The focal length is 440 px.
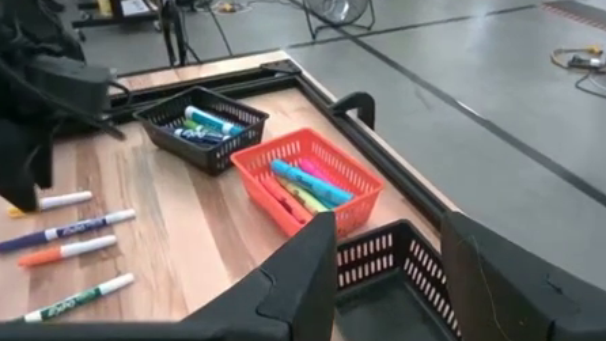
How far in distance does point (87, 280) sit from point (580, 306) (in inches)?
18.82

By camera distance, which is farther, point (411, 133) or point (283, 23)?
point (283, 23)

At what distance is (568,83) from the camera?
267.5 cm

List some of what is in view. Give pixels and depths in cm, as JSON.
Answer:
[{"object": "black basket", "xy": [379, 291], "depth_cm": 42.3}]

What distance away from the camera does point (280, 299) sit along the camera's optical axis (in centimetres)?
6.6

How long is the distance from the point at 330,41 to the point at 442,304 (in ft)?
10.30

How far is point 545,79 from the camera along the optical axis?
271.8cm

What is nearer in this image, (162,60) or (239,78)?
(239,78)

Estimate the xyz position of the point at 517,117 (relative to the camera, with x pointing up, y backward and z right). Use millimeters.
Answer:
(296, -2341, 1196)

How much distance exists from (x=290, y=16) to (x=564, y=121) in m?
2.43

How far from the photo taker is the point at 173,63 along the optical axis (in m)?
1.57

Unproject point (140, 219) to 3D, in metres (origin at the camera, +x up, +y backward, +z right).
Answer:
(-0.055, -0.527, -0.184)

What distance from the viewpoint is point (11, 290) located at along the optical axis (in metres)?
0.45

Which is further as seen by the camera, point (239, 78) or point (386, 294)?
point (239, 78)

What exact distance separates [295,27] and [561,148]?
7.501 ft

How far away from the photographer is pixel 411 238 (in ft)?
1.38

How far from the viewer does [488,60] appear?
9.764 ft

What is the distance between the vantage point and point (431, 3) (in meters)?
4.09
